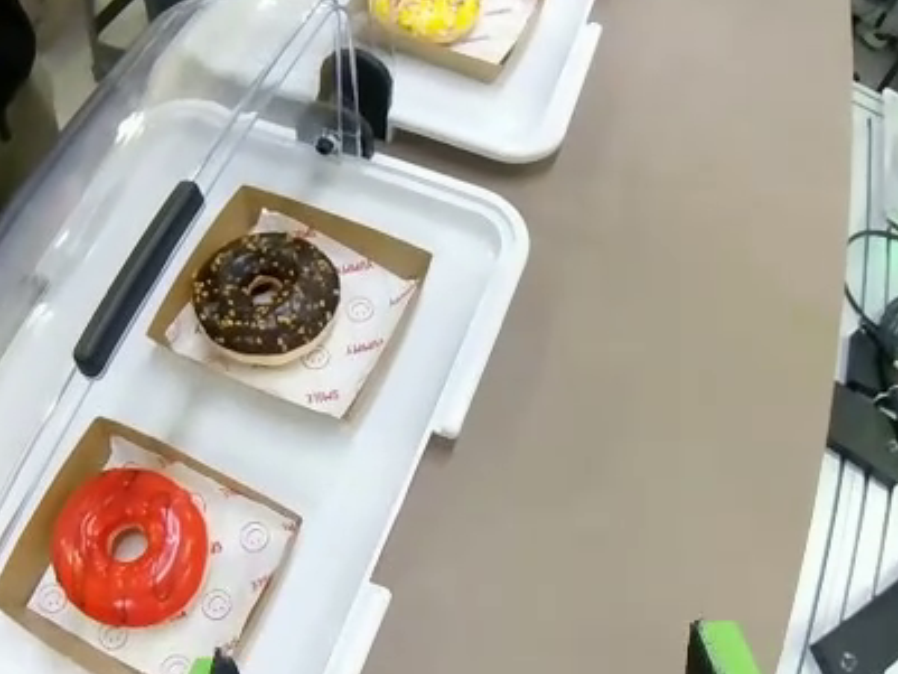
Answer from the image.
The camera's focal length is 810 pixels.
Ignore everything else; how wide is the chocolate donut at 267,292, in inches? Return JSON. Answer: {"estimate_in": 3.6}
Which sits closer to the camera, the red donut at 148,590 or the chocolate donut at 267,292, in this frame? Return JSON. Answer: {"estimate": "red donut"}
